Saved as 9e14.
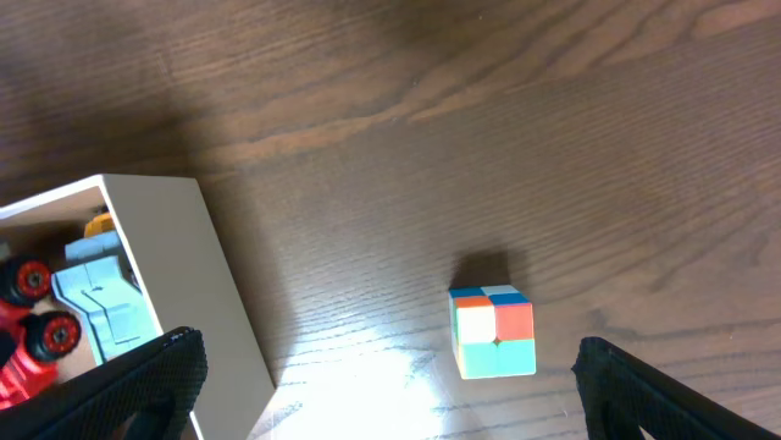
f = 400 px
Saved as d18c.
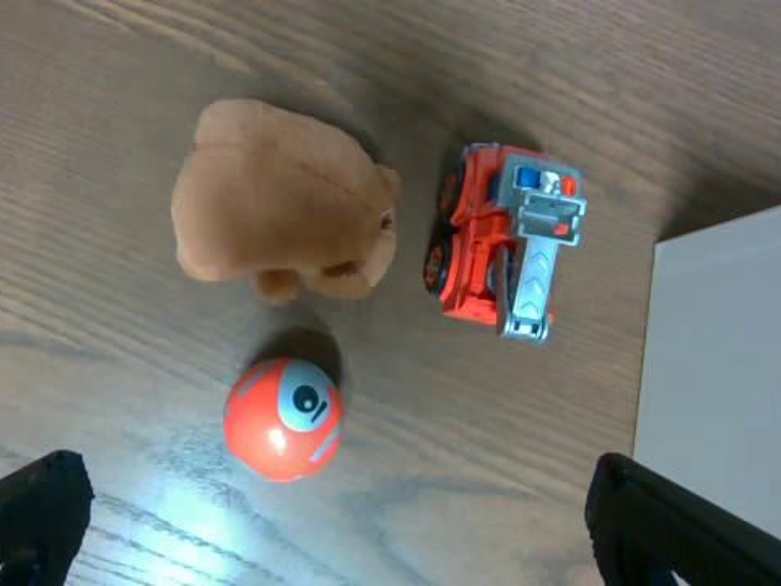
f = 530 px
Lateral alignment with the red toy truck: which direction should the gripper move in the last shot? right
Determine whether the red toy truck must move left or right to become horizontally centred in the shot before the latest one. right
